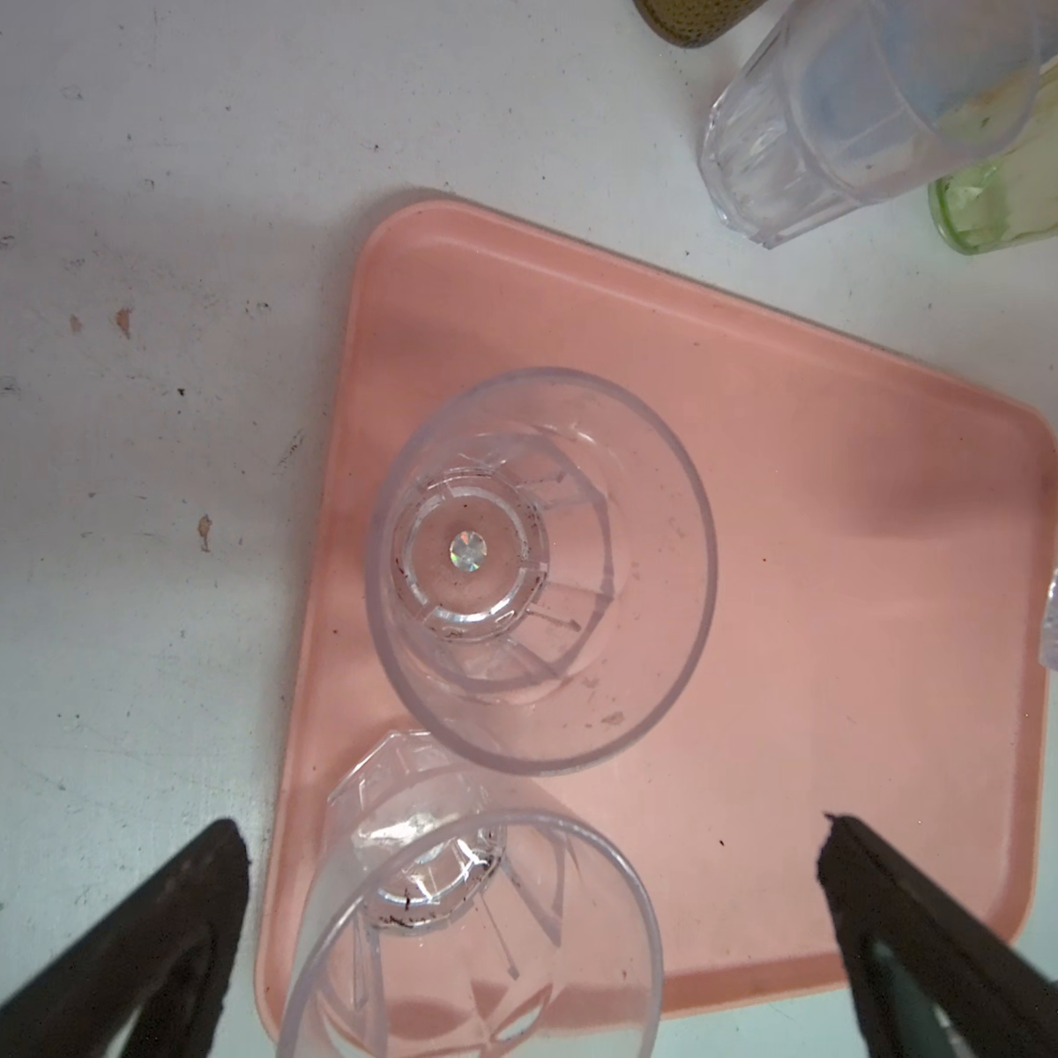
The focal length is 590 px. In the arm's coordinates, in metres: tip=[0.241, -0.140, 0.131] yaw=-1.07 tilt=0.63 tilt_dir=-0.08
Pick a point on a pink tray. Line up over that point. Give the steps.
Pink tray: at (883, 479)
Going straight down, the gripper lands at: (397, 696)
Gap right in the image: about 0.235 m
Gap up in the image: about 0.079 m
Image right, in the arm's axes = (cos(yaw), sin(yaw)) = (cos(-1.07), sin(-1.07)) = (0.480, -0.877)
Image up, in the arm's axes = (-sin(yaw), cos(yaw)) = (0.877, 0.480)
Move = gap right * image right + gap up * image up = 0.235 * (0.480, -0.877) + 0.079 * (0.877, 0.480) = (0.182, -0.168) m
Target = tip + move = (0.241, -0.140) + (0.182, -0.168) = (0.423, -0.308) m
Length of the move = sqrt(0.182^2 + (-0.168)^2) = 0.248 m
Lined up already (within 0.02 m)? 0.248 >= 0.02, so no
